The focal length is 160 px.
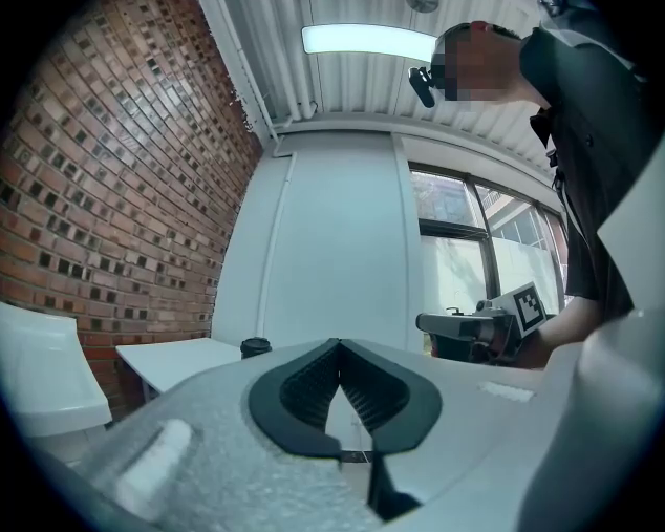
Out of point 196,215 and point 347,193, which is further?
point 347,193

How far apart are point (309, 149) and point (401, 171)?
2.768 ft

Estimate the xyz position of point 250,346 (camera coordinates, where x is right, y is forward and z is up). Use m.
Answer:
(-0.220, 0.373, -0.217)

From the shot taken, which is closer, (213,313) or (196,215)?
(196,215)

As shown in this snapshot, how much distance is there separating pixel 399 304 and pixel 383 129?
1.599 m

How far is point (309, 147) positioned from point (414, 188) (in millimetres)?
1112

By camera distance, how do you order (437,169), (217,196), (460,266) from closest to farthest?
(217,196), (460,266), (437,169)

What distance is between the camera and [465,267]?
1.200 meters

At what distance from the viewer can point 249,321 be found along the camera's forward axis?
36.00 inches

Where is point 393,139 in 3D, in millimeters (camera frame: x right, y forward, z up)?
(582, 1206, 1214)

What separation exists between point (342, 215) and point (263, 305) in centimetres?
77.5

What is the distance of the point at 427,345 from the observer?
1.069 meters

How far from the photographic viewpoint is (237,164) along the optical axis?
3.298 ft

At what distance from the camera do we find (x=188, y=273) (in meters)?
0.735

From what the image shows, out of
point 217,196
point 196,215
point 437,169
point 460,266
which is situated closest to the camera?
point 196,215

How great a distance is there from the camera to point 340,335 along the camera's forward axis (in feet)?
2.805

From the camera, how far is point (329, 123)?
1.215m

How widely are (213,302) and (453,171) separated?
8.716ft

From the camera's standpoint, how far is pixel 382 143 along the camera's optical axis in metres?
1.222

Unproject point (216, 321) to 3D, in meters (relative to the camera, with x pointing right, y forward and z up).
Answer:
(-0.795, 0.925, -0.385)

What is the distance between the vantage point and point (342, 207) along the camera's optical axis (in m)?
1.061

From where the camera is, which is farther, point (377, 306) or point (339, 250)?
point (339, 250)

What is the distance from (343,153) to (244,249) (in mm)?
1136
